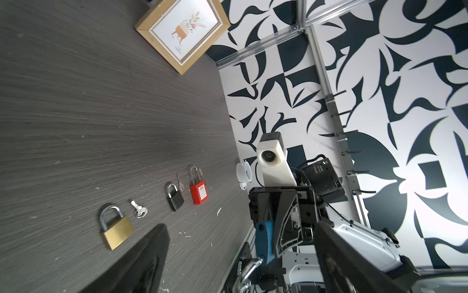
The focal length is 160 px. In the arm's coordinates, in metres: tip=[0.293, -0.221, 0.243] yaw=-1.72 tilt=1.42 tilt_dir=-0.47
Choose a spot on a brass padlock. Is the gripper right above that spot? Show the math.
Brass padlock: pixel (116, 233)
Where the gripper would land: (31, 268)
Gap right in the image ≈ 0.059 m
Gap up in the image ≈ 0.042 m
Image right, in the arm's axes = (cos(yaw), sin(yaw)) = (cos(-1.72), sin(-1.72)) = (-0.149, -0.989)
Image up, in the arm's axes = (-sin(yaw), cos(yaw)) = (0.989, -0.149)
Move = gap right × image right + gap up × image up = 0.059 × (-0.149, -0.989) + 0.042 × (0.989, -0.149) = (0.033, -0.065) m
Target = tip + move = (0.293, -0.221) + (0.033, -0.065) = (0.326, -0.286) m
Distance to move = √(0.033² + (-0.065)²) = 0.073 m
Lined up (within 0.02 m)? 0.073 ≥ 0.02, so no
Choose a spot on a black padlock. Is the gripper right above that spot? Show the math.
Black padlock: pixel (176, 199)
Where the gripper would land: (31, 268)
Gap right in the image ≈ 0.148 m
Gap up in the image ≈ 0.123 m
Image right, in the arm's axes = (cos(yaw), sin(yaw)) = (cos(-1.72), sin(-1.72)) = (-0.149, -0.989)
Image up, in the arm's axes = (-sin(yaw), cos(yaw)) = (0.989, -0.149)
Move = gap right × image right + gap up × image up = 0.148 × (-0.149, -0.989) + 0.123 × (0.989, -0.149) = (0.100, -0.165) m
Target = tip + move = (0.293, -0.221) + (0.100, -0.165) = (0.393, -0.386) m
Distance to move = √(0.100² + (-0.165)²) = 0.193 m
Lined up (within 0.02 m)? 0.193 ≥ 0.02, so no
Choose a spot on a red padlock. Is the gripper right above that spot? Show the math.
Red padlock: pixel (199, 187)
Where the gripper would land: (31, 268)
Gap right in the image ≈ 0.202 m
Gap up in the image ≈ 0.174 m
Image right, in the arm's axes = (cos(yaw), sin(yaw)) = (cos(-1.72), sin(-1.72)) = (-0.149, -0.989)
Image up, in the arm's axes = (-sin(yaw), cos(yaw)) = (0.989, -0.149)
Move = gap right × image right + gap up × image up = 0.202 × (-0.149, -0.989) + 0.174 × (0.989, -0.149) = (0.142, -0.226) m
Target = tip + move = (0.293, -0.221) + (0.142, -0.226) = (0.435, -0.447) m
Distance to move = √(0.142² + (-0.226)²) = 0.267 m
Lined up (within 0.02 m)? 0.267 ≥ 0.02, so no
